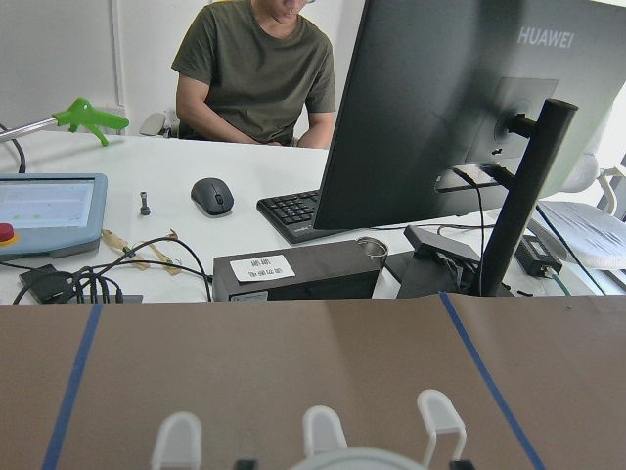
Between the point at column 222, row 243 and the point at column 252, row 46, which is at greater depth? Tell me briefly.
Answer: The point at column 252, row 46 is farther.
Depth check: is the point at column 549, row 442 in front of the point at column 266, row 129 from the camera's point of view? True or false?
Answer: true
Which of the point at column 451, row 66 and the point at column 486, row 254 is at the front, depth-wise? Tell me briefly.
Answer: Should be the point at column 451, row 66.
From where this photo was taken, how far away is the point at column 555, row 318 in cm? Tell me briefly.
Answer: 57.2 cm, roughly.
